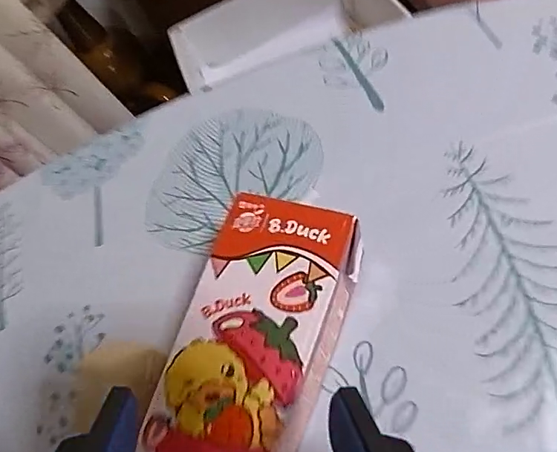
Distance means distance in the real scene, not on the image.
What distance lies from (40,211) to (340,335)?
7.91 inches

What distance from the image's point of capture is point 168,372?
0.149 m

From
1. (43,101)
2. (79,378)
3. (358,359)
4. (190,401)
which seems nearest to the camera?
(190,401)

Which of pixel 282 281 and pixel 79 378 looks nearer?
pixel 282 281

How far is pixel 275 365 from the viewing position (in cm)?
14.3

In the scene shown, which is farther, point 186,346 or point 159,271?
point 159,271

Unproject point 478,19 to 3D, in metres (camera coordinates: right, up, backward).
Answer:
(0.123, 0.127, -0.237)

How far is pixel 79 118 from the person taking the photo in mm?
676

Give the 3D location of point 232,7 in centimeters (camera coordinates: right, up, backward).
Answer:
(-6.7, 36.4, -69.1)

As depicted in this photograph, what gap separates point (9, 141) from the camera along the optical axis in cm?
52.9

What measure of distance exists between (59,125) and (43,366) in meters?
0.521

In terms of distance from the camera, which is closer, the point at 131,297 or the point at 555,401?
the point at 555,401

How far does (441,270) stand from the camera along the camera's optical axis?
18.1cm

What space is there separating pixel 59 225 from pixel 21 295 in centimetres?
4.8

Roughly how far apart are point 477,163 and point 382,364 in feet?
0.337

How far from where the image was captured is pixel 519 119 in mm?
202

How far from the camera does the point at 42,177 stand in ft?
0.900

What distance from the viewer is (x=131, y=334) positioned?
0.672 ft

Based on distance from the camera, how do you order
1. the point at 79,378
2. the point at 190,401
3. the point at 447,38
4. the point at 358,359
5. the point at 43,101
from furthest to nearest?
the point at 43,101
the point at 447,38
the point at 79,378
the point at 358,359
the point at 190,401

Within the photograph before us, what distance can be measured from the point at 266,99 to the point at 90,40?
895 mm

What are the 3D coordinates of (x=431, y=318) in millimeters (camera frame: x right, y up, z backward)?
(62, -36, -173)

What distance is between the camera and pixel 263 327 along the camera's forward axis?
15.0 cm

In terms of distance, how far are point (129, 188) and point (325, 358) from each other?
0.486 ft
